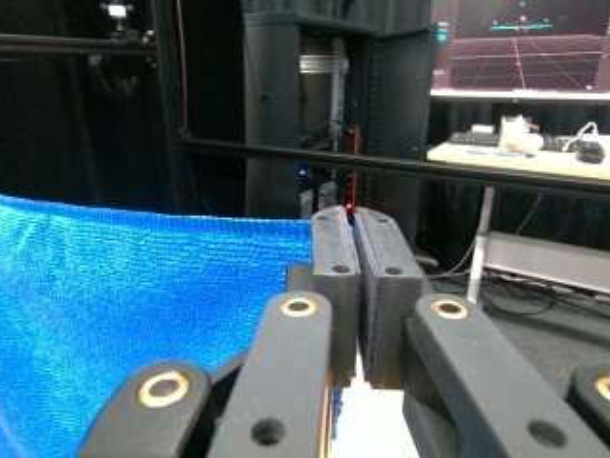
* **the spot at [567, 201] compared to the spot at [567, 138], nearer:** the spot at [567, 138]
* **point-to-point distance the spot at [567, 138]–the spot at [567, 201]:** 2 feet
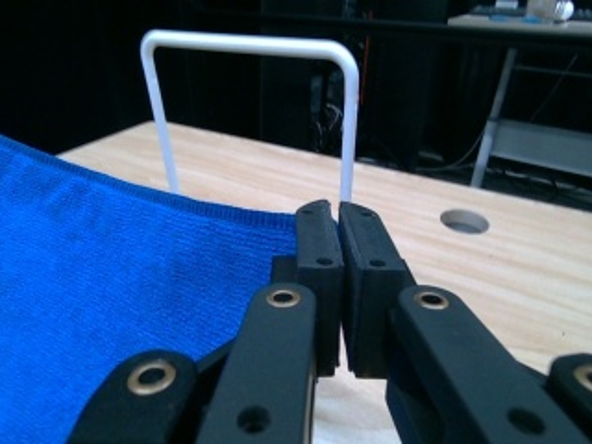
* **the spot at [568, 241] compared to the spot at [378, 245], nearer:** the spot at [378, 245]
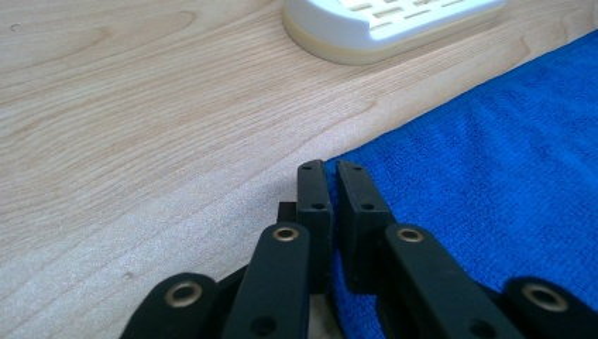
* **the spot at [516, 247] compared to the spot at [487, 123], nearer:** the spot at [516, 247]
